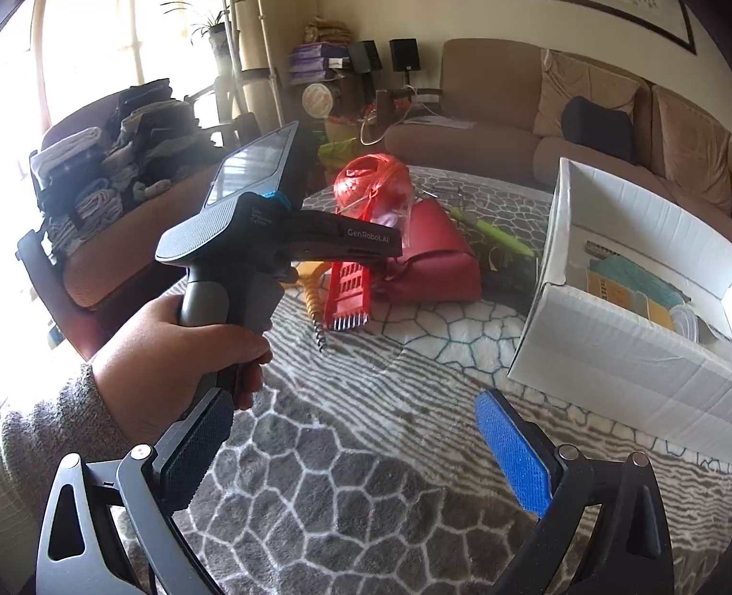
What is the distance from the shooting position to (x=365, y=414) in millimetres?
203

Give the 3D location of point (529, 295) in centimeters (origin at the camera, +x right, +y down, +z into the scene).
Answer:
(16.6, -0.2, 26.9)

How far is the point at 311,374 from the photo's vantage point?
23.4cm

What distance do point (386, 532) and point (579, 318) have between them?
16.9cm

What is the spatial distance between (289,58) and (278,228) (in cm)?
202.8

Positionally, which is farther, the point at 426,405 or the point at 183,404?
the point at 426,405

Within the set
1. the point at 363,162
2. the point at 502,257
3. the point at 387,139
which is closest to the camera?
the point at 502,257

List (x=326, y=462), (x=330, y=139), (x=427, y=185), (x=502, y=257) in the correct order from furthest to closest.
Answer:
(x=330, y=139), (x=427, y=185), (x=502, y=257), (x=326, y=462)

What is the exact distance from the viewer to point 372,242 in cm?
19.0

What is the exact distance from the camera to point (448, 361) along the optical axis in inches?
9.09

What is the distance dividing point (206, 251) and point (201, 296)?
2.5cm

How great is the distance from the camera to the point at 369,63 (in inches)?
53.78

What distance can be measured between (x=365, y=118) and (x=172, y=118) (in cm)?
86.0

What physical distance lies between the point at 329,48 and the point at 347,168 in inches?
67.12

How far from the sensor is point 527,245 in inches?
13.87

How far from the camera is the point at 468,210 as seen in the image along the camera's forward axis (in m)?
0.436

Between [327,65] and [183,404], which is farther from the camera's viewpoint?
[327,65]

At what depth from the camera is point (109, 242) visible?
562 mm

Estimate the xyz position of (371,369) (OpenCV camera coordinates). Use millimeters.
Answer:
(5, 58, 233)

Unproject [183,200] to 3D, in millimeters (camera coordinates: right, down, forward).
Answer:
(-523, -283, 703)

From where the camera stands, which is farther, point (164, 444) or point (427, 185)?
point (427, 185)

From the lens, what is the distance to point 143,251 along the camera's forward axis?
2.082 ft

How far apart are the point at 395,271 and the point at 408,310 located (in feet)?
0.141
